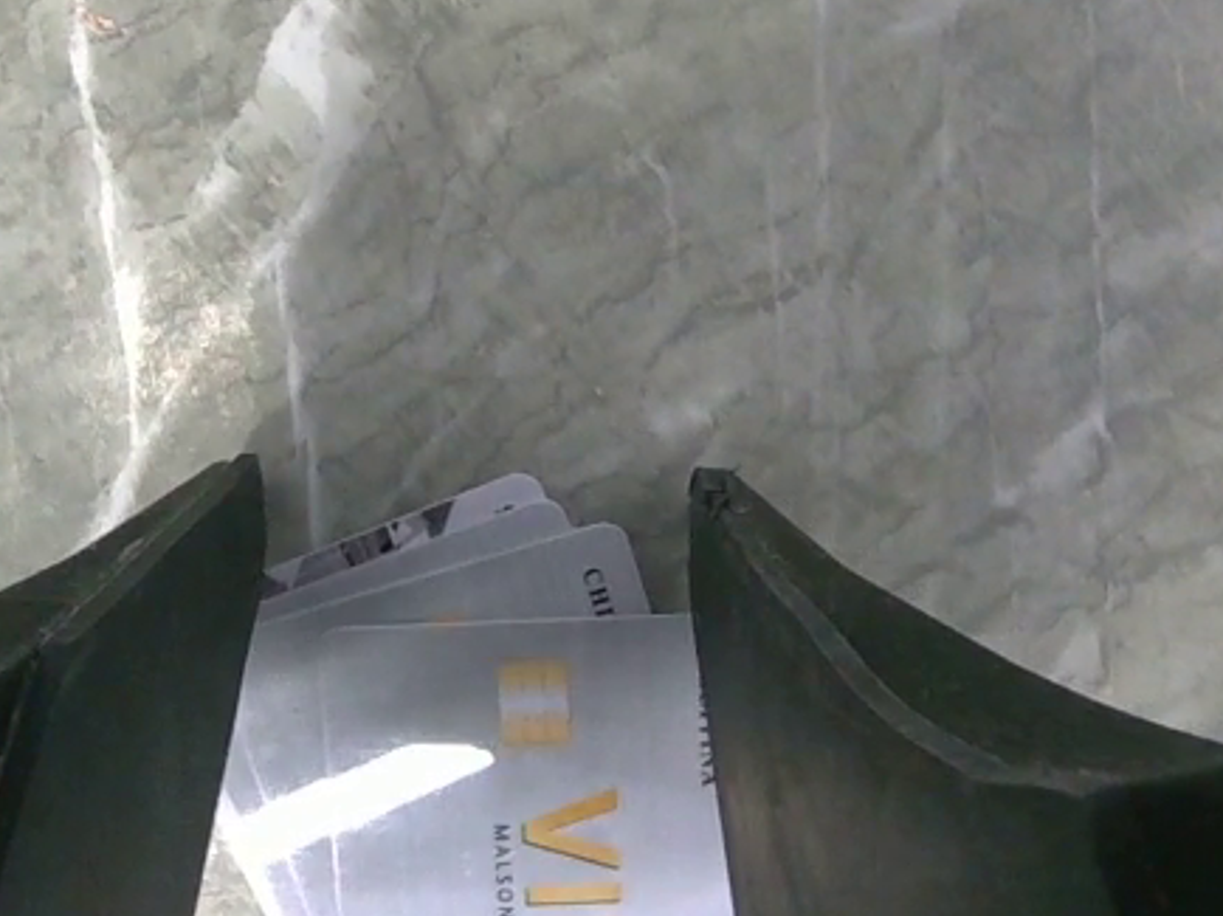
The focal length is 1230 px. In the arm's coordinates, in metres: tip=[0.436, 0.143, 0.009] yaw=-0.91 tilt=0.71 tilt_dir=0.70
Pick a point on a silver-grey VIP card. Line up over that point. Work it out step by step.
Silver-grey VIP card: at (531, 841)
Where the gripper would land: (469, 490)
Error right in the picture ~ 0.008 m
Error up in the picture ~ -0.049 m
Picture right, in the arm's axes = (cos(yaw), sin(yaw)) = (cos(-0.91), sin(-0.91)) = (0.614, -0.790)
Picture up, in the arm's axes = (-sin(yaw), cos(yaw)) = (0.790, 0.614)
Move = error right * picture right + error up * picture up = 0.008 * (0.614, -0.790) + (-0.049) * (0.790, 0.614) = (-0.034, -0.036) m
New position = tip + move = (0.436, 0.143) + (-0.034, -0.036) = (0.402, 0.107) m
Distance to move = sqrt((-0.034)**2 + (-0.036)**2) = 0.050 m
Lined up to begin with (within 0.02 m)? 0.050 >= 0.02, so no
